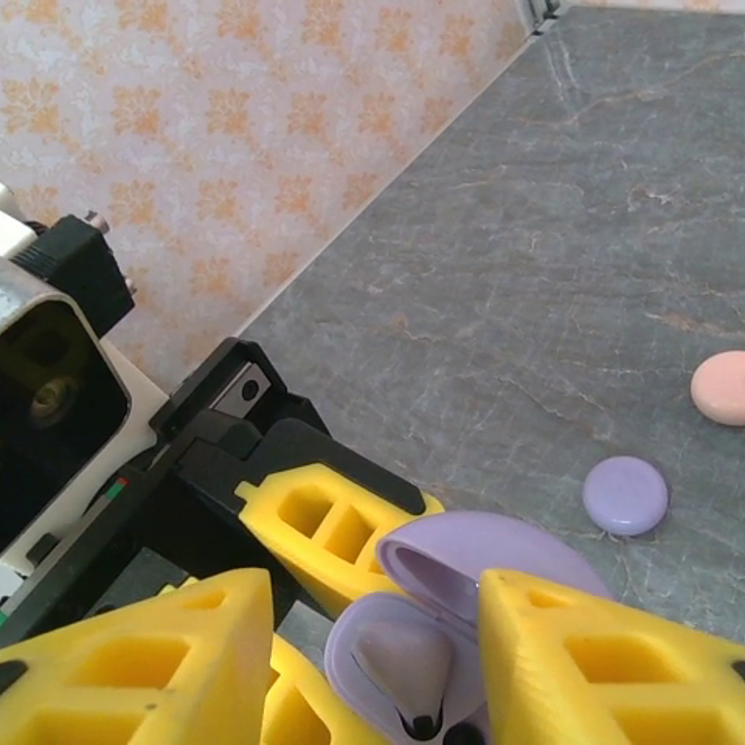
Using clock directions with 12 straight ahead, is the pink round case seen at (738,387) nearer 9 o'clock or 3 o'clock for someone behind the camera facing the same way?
3 o'clock.

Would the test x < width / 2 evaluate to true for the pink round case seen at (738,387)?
No.

